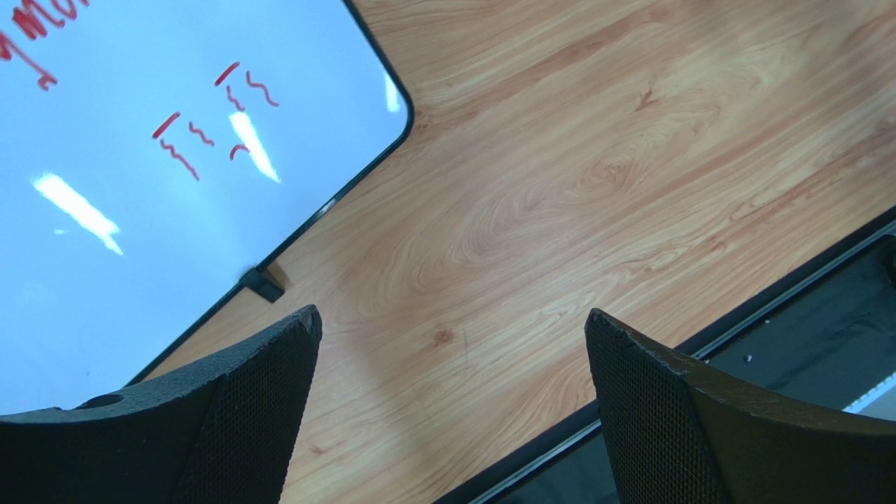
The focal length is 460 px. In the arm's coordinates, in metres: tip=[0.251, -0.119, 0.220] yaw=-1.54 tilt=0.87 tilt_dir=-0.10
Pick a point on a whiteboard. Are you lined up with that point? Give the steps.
Whiteboard: pixel (200, 116)
Going straight down, the gripper lands at: (411, 274)
Offset right in the image ~ -0.126 m
Offset up in the image ~ 0.095 m
Image right, in the arm's axes = (cos(yaw), sin(yaw)) = (cos(-1.54), sin(-1.54)) = (0.031, -1.000)
Image up, in the arm's axes = (-sin(yaw), cos(yaw)) = (1.000, 0.031)
Move = offset right * image right + offset up * image up = -0.126 * (0.031, -1.000) + 0.095 * (1.000, 0.031) = (0.091, 0.129) m
Goal = tip + move = (0.251, -0.119) + (0.091, 0.129) = (0.342, 0.010) m
Distance to move = sqrt(0.091**2 + 0.129**2) = 0.158 m
Lined up (within 0.02 m)? 0.158 >= 0.02, so no
